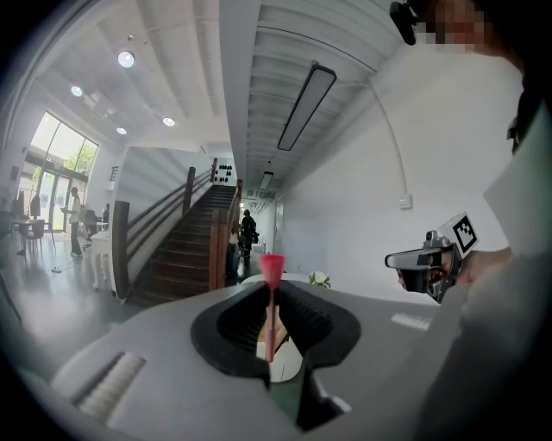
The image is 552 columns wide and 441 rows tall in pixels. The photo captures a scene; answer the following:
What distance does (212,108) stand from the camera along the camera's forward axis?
3.870 metres

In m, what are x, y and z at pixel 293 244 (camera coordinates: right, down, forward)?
(0.433, 0.545, 2.674)

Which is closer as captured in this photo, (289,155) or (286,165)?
(289,155)

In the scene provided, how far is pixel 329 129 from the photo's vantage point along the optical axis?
155.3 cm

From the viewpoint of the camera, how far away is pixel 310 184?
2138mm

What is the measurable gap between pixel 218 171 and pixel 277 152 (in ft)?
18.184

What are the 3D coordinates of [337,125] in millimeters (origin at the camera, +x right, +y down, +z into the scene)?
(831, -1200, 1360)

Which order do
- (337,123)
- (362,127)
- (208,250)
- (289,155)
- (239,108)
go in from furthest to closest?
1. (289,155)
2. (208,250)
3. (337,123)
4. (239,108)
5. (362,127)

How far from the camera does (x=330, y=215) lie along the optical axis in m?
1.536

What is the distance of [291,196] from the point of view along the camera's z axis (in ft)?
10.047

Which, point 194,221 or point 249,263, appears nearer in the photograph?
point 194,221

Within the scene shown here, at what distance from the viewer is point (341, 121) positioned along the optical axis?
126.7 centimetres

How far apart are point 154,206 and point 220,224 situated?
167.0cm

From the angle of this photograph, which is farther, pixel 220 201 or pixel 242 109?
pixel 220 201

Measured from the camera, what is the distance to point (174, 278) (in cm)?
152.6

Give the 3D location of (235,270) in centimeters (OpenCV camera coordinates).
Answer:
(-81.9, 112.0, 263.8)

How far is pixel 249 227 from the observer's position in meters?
4.293

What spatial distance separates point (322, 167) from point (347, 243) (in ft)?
3.766

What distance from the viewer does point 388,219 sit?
78.4 centimetres

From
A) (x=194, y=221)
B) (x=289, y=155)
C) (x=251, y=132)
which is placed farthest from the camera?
(x=194, y=221)

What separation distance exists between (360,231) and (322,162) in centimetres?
119.0

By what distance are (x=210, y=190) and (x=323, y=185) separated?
416.5 cm

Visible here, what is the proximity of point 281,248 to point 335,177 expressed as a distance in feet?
8.196
